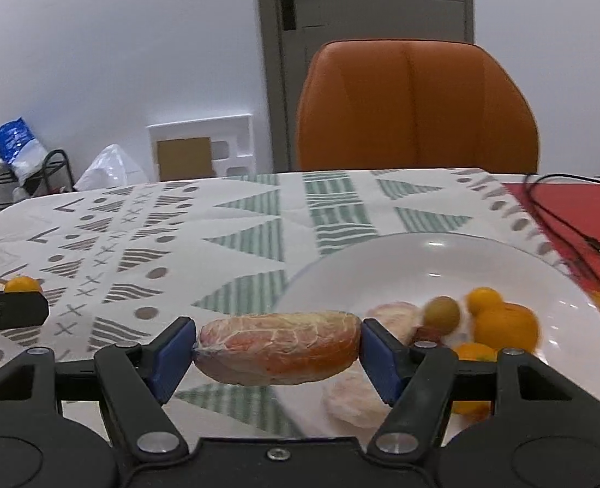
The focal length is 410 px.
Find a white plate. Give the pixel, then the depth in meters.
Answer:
(403,261), 0.283 meters

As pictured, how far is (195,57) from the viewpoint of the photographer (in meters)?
1.514

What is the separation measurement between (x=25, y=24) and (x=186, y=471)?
210.3cm

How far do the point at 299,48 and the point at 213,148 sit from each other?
1.836ft

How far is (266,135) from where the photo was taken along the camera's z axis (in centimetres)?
168.1

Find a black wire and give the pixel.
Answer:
(593, 242)

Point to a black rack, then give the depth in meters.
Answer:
(43, 172), 1.543 meters

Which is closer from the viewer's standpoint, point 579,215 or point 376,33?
point 579,215

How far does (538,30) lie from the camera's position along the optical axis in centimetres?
97.1

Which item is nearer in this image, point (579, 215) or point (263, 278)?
point (263, 278)

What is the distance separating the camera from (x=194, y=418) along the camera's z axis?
20.8 cm

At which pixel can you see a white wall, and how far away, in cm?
[76,4], 135.5 cm

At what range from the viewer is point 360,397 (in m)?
0.187

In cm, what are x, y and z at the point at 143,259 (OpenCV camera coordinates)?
(-13.9, 1.4, 34.4)

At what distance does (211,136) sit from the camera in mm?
1661

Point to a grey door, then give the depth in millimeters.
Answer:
(365, 4), 1403 millimeters

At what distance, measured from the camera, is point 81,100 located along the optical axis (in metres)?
1.583

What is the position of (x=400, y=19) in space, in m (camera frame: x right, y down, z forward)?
(0.415, -0.895, 1.430)

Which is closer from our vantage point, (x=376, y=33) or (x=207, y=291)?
(x=207, y=291)

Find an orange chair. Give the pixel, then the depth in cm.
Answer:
(414, 107), 72.6 cm

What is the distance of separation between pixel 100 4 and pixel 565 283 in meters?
1.858

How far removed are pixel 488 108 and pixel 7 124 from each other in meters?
1.942

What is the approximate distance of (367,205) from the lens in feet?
1.352
